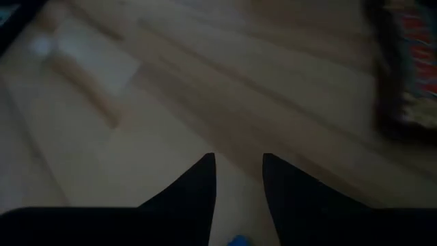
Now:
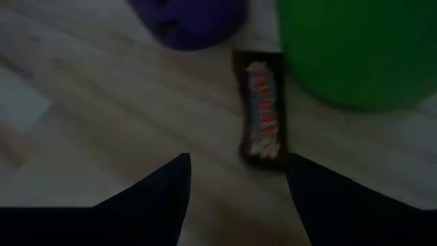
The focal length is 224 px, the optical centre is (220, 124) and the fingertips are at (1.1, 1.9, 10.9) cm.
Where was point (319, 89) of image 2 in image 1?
out of view
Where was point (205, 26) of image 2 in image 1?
out of view
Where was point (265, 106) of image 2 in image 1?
[423, 54]
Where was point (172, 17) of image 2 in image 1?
out of view
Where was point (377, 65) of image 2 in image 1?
out of view
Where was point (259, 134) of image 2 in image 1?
[418, 94]
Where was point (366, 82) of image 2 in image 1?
out of view
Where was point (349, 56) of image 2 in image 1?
out of view
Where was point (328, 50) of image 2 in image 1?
out of view
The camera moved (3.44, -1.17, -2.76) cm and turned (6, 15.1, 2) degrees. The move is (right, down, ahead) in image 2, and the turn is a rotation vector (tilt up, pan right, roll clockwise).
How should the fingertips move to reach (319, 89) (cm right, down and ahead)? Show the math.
Same point in image 1: out of view, so can't triangulate
Depth ≈ 14.6 cm
Right of the camera = (x - centre x) * depth / focal length = (319 - 220) * 14.6 / 224 = 6.5 cm
Down from the camera = (y - centre y) * depth / focal length = (89 - 124) * 14.6 / 224 = -2.3 cm
Offset = (right, down, depth) - fingertips = (6.5, -2.3, 14.6) - (1.1, 1.9, 10.9) = (5.4, -4.2, 3.7) cm
Between the fingers? no
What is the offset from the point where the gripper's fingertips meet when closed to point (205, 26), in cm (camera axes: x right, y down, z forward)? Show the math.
Same point in image 1: out of view, so can't triangulate
Depth ≈ 18.6 cm
Right of the camera = (x - centre x) * depth / focal length = (205 - 220) * 18.6 / 224 = -1.2 cm
Down from the camera = (y - centre y) * depth / focal length = (26 - 124) * 18.6 / 224 = -8.1 cm
Offset = (right, down, depth) - fingertips = (-1.2, -8.1, 18.6) - (1.1, 1.9, 10.9) = (-2.3, -10.0, 7.7) cm
Between the fingers? no
